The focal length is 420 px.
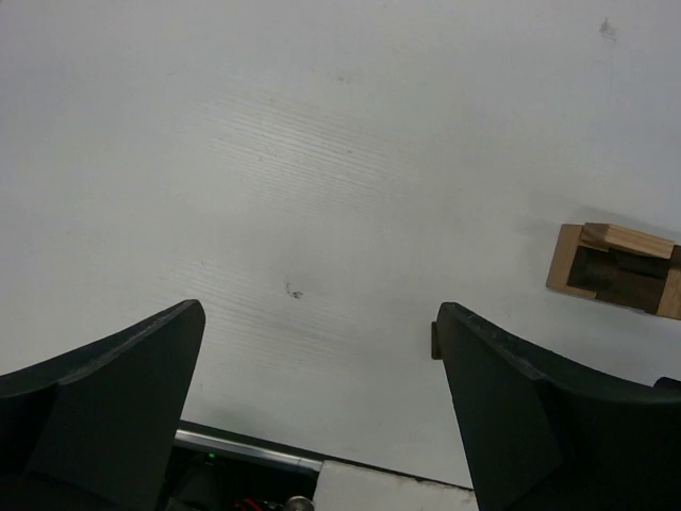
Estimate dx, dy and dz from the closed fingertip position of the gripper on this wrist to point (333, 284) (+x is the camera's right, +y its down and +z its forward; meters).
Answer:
(0.003, 0.003, 0.216)

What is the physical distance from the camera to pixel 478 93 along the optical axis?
0.36m

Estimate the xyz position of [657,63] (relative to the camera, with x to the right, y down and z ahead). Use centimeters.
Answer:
(28.7, -17.8, 36.8)

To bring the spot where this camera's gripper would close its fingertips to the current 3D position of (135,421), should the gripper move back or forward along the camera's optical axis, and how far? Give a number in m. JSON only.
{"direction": "back", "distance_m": 0.048}

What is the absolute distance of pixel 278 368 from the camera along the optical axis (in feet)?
1.22

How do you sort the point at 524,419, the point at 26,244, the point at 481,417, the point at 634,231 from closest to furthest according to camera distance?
the point at 524,419
the point at 481,417
the point at 634,231
the point at 26,244

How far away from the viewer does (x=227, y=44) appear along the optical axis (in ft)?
1.11

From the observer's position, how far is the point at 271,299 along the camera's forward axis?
0.36 m

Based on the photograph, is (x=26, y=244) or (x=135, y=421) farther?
(x=26, y=244)

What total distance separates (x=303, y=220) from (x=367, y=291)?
0.08 metres

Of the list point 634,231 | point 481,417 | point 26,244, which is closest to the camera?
point 481,417

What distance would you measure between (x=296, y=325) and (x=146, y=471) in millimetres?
261

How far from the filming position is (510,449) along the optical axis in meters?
0.09

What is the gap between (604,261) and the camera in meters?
0.34

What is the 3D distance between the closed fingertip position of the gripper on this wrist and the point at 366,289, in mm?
222

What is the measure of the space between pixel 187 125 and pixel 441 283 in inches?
10.07

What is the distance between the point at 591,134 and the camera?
37.0 cm

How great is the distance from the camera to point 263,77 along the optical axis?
1.123 feet

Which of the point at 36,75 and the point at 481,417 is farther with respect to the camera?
the point at 36,75

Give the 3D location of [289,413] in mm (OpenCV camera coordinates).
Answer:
(-42, 137, 376)

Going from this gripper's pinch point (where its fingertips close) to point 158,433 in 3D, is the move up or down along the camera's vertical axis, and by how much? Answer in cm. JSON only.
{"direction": "down", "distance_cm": 3.0}

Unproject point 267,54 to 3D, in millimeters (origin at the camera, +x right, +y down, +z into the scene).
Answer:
(-57, -171, 341)

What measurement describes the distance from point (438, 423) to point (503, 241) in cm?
17.9

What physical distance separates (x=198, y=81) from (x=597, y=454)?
36.2 centimetres

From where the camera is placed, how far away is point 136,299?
35.4 cm

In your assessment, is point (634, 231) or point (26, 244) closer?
point (634, 231)

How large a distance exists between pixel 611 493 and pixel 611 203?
0.39 meters
